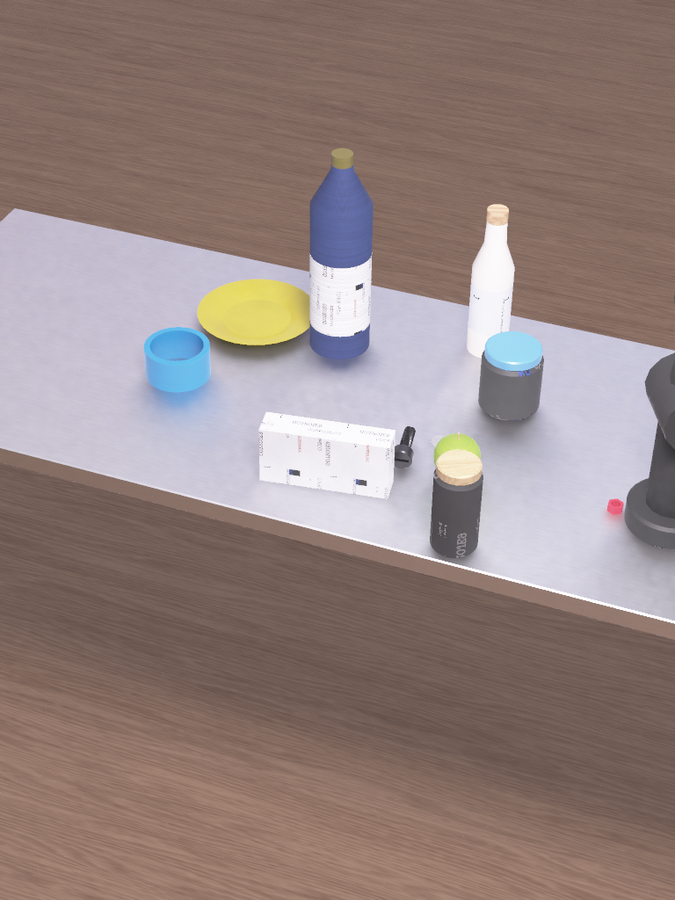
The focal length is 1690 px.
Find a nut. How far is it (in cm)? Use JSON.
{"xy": [615, 506], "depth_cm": 220.2}
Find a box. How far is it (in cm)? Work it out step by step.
Location: (327, 454)
Opposite edges: (260, 445), (393, 464)
Apparent size = √((393 − 260)² + (464 − 445)²) = 134 px
Real size ≈ 17.6 cm
Depth = focal length × real size / apparent size = 1690 × 17.6 / 134 = 222.0 cm
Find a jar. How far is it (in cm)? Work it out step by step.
Location: (456, 504)
Opposite edges: (453, 557), (460, 450)
Apparent size = √((460 − 453)² + (557 − 450)²) = 107 px
Real size ≈ 13.9 cm
Depth = focal length × real size / apparent size = 1690 × 13.9 / 107 = 219.5 cm
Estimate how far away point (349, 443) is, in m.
2.165
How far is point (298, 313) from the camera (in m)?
2.533
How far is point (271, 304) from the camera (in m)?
2.560
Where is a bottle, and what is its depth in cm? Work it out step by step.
Location: (340, 262)
Opposite edges: (309, 253), (371, 254)
Apparent size = √((371 − 309)² + (254 − 253)²) = 62 px
Real size ≈ 8.6 cm
Depth = focal length × real size / apparent size = 1690 × 8.6 / 62 = 234.4 cm
